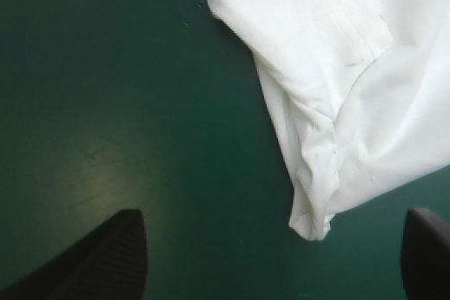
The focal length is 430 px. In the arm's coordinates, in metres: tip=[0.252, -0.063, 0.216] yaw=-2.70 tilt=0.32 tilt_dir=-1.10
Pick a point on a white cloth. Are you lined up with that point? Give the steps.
White cloth: at (400, 50)
Going straight down, the gripper lands at: (277, 166)
Offset right in the image ≈ 0.075 m
Offset up in the image ≈ 0.067 m
Image right, in the arm's axes = (cos(yaw), sin(yaw)) = (cos(-2.70), sin(-2.70)) = (-0.904, -0.427)
Image up, in the arm's axes = (-sin(yaw), cos(yaw)) = (0.427, -0.904)
Move = offset right × image right + offset up × image up = 0.075 × (-0.904, -0.427) + 0.067 × (0.427, -0.904) = (-0.039, -0.093) m
Goal = tip + move = (0.252, -0.063) + (-0.039, -0.093) = (0.213, -0.156) m
Distance to move = √((-0.039)² + (-0.093)²) = 0.101 m
Lined up (within 0.02 m)? 0.101 ≥ 0.02, so no
